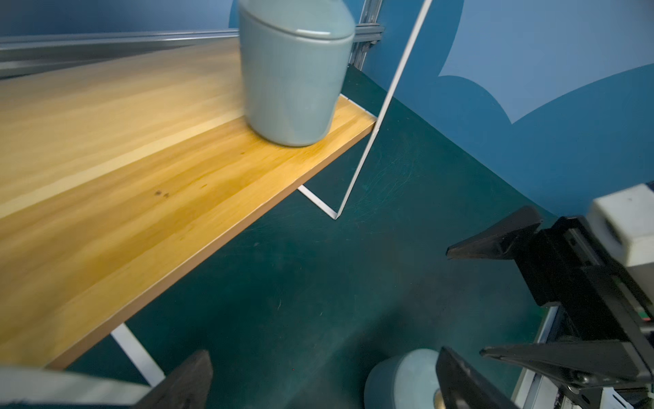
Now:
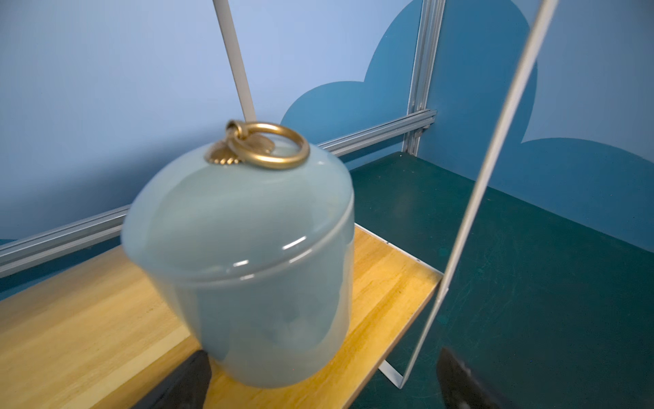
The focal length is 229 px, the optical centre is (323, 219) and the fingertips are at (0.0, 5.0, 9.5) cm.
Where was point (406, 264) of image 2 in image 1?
[358, 111]
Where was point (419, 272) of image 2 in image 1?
[365, 116]
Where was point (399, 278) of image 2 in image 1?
[354, 117]
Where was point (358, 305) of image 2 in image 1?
[332, 122]
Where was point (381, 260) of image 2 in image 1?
[344, 106]
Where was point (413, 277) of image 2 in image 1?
[362, 117]
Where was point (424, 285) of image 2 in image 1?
[367, 122]
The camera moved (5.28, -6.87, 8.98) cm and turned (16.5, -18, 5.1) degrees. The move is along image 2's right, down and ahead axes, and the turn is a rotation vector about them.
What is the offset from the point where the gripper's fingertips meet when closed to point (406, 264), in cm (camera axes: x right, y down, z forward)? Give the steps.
In image 1: (358, 111)
Lens distortion: small, but non-square pixels can throw off triangulation
Depth ≈ 14.6 cm
Right of the camera ≈ 5.3 cm
Down from the camera ≈ 2.7 cm
From the fingertips = (right, down, depth) − fingertips = (5.3, 2.7, 14.6) − (0.0, 5.0, 9.5) = (5.3, -2.3, 5.1) cm
Between the fingers? no
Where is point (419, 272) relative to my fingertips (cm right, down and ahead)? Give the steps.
In image 1: (365, 116)
Lens distortion: small, but non-square pixels can throw off triangulation
Depth ≈ 14.1 cm
Right of the camera ≈ 5.9 cm
Down from the camera ≈ 3.0 cm
From the fingertips = (right, down, depth) − fingertips = (5.9, 3.0, 14.1) − (0.0, 5.0, 9.5) = (5.9, -2.0, 4.6) cm
Between the fingers? no
